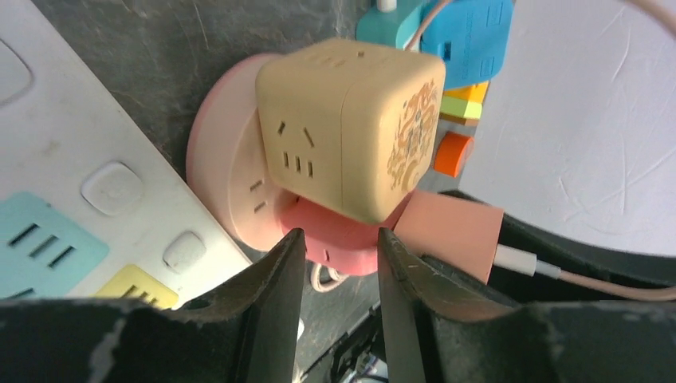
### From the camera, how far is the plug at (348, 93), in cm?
10.9 cm

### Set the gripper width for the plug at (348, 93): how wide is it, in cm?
7.3 cm

